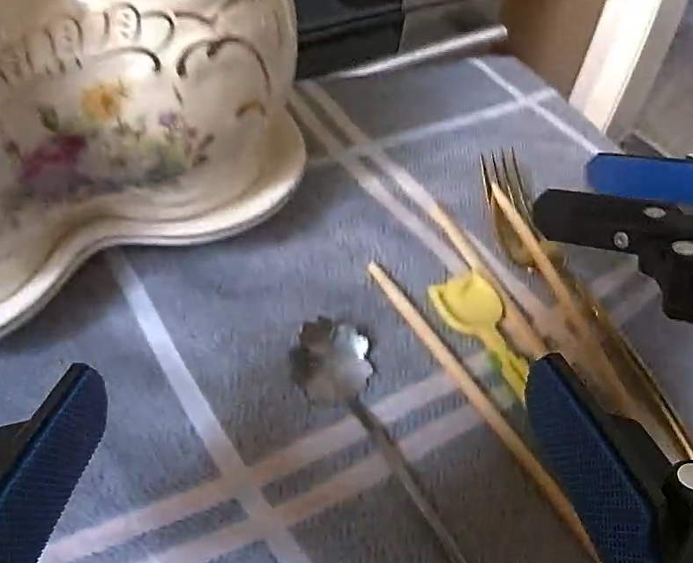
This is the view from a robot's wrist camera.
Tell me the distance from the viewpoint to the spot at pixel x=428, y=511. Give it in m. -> 0.152
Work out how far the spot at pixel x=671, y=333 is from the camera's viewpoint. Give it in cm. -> 20.6
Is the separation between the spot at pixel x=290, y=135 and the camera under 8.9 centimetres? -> No.
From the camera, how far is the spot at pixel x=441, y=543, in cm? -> 14.6
